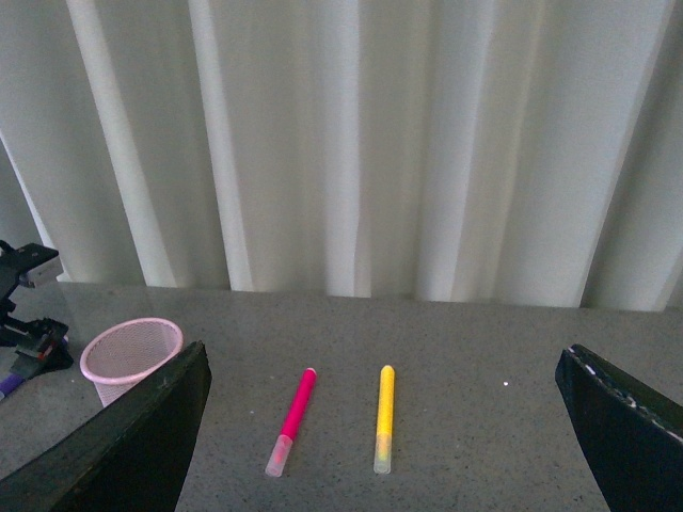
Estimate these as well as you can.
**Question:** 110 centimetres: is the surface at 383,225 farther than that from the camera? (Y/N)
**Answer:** N

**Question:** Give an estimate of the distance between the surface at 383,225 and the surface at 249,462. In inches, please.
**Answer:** It's about 14.3 inches.

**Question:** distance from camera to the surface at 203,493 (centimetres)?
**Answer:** Approximately 37.6 centimetres.

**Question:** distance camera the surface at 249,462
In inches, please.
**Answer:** About 15.8 inches from the camera.

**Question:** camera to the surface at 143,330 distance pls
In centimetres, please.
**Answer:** It's roughly 43.1 centimetres from the lens.

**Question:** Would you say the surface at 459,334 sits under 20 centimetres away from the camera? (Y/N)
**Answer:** N

